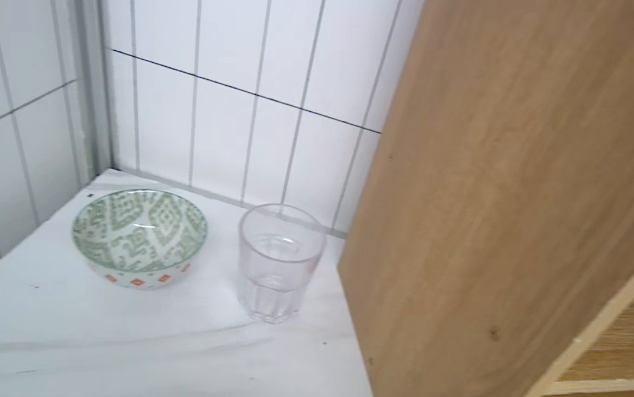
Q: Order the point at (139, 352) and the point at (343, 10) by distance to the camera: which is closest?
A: The point at (139, 352)
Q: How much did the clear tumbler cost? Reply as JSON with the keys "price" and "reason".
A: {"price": null, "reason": "The photo can't show what the tumbler cost, so I can't tell."}
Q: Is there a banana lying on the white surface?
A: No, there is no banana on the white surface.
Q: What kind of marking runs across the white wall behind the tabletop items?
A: The white wall is marked with grey vertical lines and a thin dark line crossing them.
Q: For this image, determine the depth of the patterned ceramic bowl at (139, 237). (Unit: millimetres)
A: About 417 mm
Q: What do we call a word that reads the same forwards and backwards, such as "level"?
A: A palindrome
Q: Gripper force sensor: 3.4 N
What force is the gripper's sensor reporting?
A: The gripper's force sensor is reporting 3.4 N.
